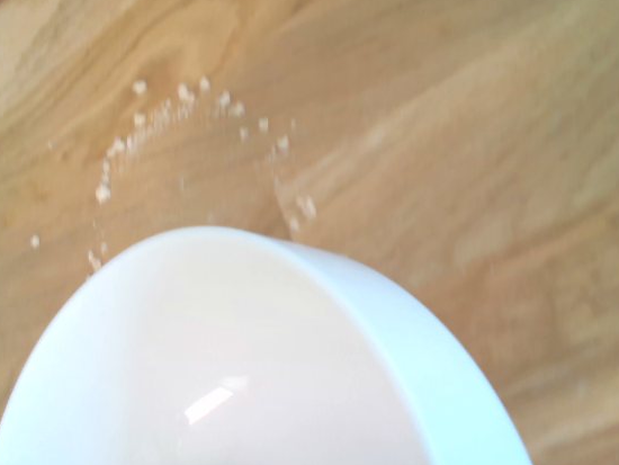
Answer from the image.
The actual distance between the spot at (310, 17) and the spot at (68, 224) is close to 12.3 centimeters.
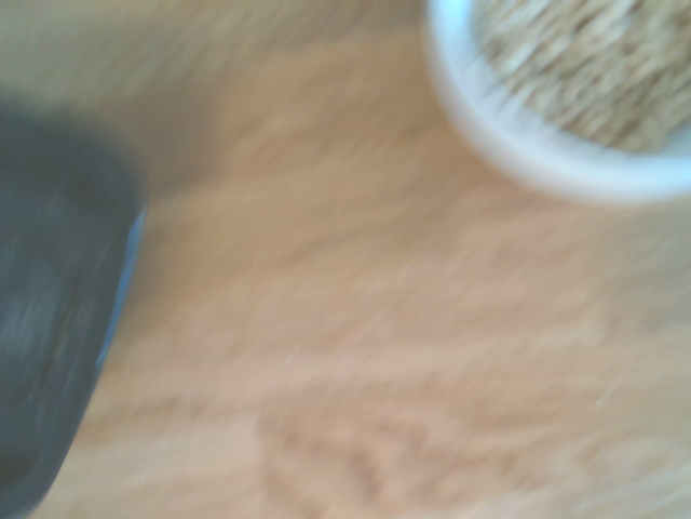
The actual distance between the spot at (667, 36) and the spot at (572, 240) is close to 10.3 centimeters.
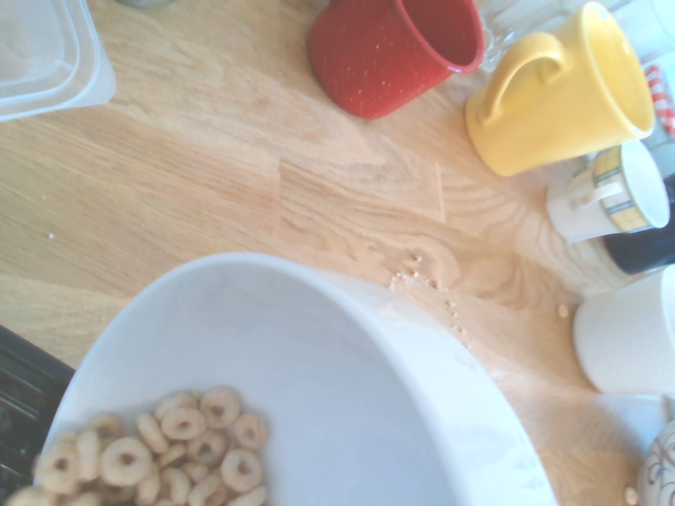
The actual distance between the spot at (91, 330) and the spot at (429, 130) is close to 30.5 centimeters.
